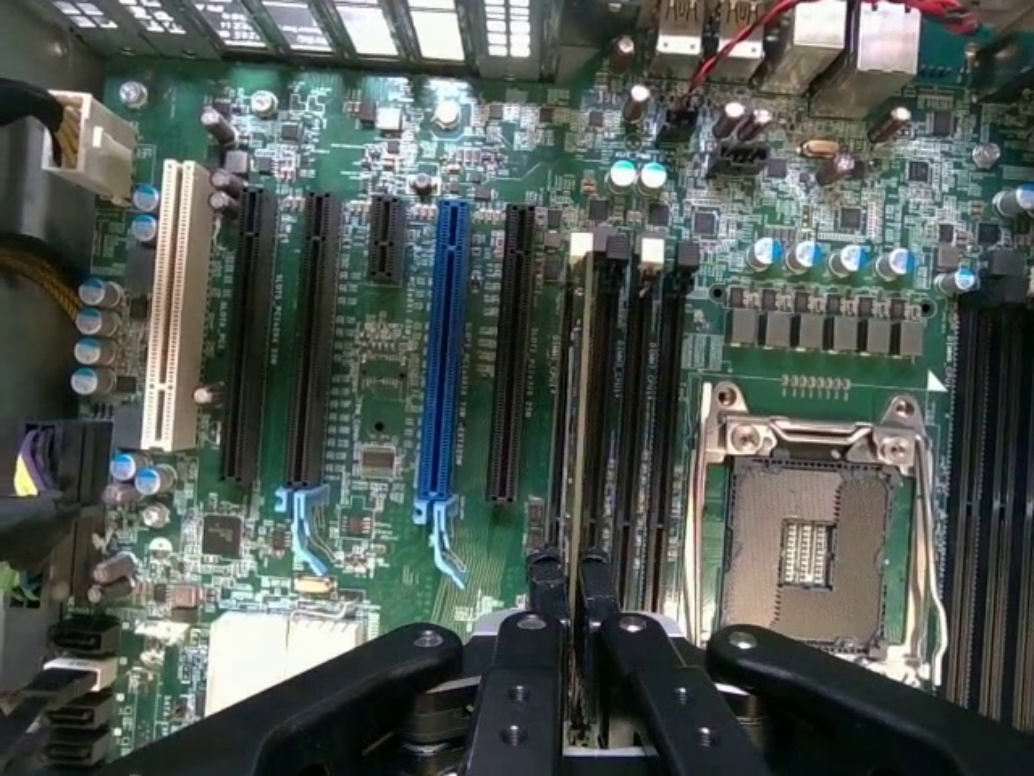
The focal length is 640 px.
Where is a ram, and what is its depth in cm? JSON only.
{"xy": [567, 406], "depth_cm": 19.7}
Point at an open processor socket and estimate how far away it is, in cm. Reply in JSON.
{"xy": [805, 544], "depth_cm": 19.6}
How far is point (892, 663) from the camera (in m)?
0.20
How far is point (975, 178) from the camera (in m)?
0.20
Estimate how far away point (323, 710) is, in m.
0.08
